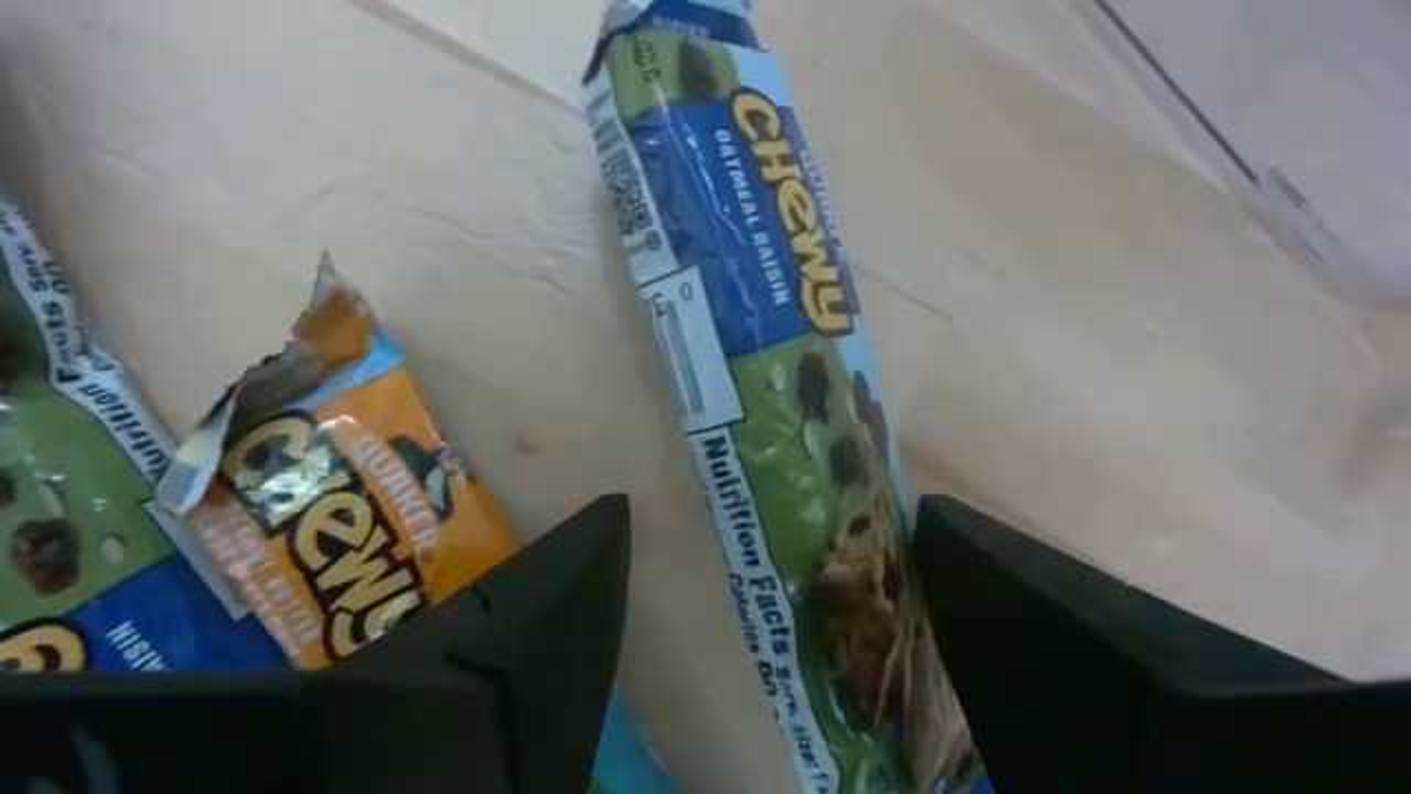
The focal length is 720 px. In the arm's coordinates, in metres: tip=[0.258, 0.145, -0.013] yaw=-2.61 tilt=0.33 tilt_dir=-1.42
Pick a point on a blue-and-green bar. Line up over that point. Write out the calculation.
Blue-and-green bar: at (770, 420)
Going straight down, the gripper lands at: (776, 524)
Gap right in the picture ~ -0.007 m
Gap up in the picture ~ 0.018 m
Picture right, in the arm's axes = (cos(yaw), sin(yaw)) = (cos(-2.61), sin(-2.61)) = (-0.862, -0.507)
Picture up, in the arm's axes = (-sin(yaw), cos(yaw)) = (0.507, -0.862)
Move = gap right * picture right + gap up * picture up = -0.007 * (-0.862, -0.507) + 0.018 * (0.507, -0.862) = (0.015, -0.012) m
New position = tip + move = (0.258, 0.145) + (0.015, -0.012) = (0.273, 0.133) m
Distance to move = sqrt(0.015**2 + (-0.012)**2) = 0.019 m
Lined up before moving (within 0.02 m)? 0.019 < 0.02, so yes
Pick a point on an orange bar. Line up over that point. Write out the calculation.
Orange bar: at (331, 519)
Going straight down, the gripper lands at: (776, 524)
Gap right in the picture ~ -0.060 m
Gap up in the picture ~ 0.005 m
Picture right, in the arm's axes = (cos(yaw), sin(yaw)) = (cos(-2.61), sin(-2.61)) = (-0.862, -0.507)
Picture up, in the arm's axes = (-sin(yaw), cos(yaw)) = (0.507, -0.862)
Move = gap right * picture right + gap up * picture up = -0.060 * (-0.862, -0.507) + 0.005 * (0.507, -0.862) = (0.054, 0.026) m
New position = tip + move = (0.258, 0.145) + (0.054, 0.026) = (0.312, 0.171) m
Distance to move = sqrt(0.054**2 + 0.026**2) = 0.060 m
Lined up before moving (within 0.02 m)? 0.060 >= 0.02, so no
